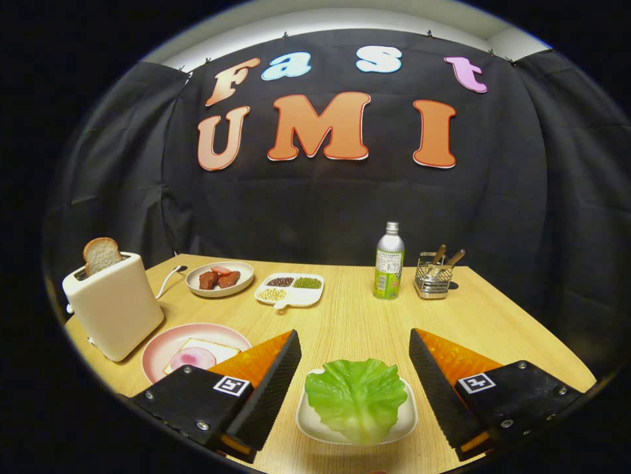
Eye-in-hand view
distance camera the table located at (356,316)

That's 42.5 centimetres.

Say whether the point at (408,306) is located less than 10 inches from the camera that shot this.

no

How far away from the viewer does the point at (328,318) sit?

The camera is 42.3 centimetres from the point at (328,318).

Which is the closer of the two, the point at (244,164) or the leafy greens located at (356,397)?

The leafy greens located at (356,397) is closer.

